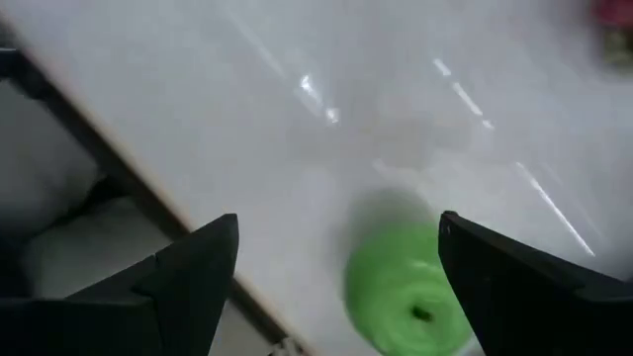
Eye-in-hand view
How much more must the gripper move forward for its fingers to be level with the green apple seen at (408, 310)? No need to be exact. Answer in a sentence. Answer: The green apple seen at (408, 310) lies ahead of the gripper tips, along the gripper axis, by 4 centimeters.
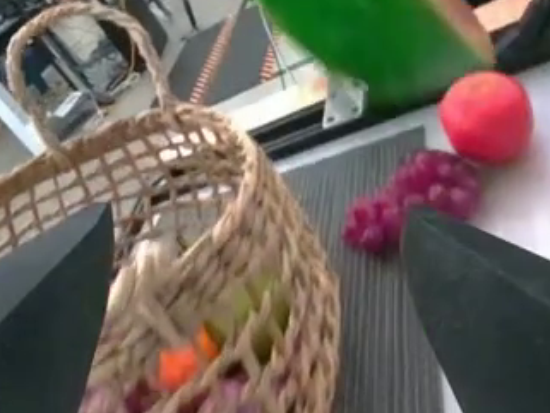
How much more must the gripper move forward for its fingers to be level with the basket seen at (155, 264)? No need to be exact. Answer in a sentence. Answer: The basket seen at (155, 264) lies ahead of the gripper tips, along the gripper axis, by 13 centimeters.
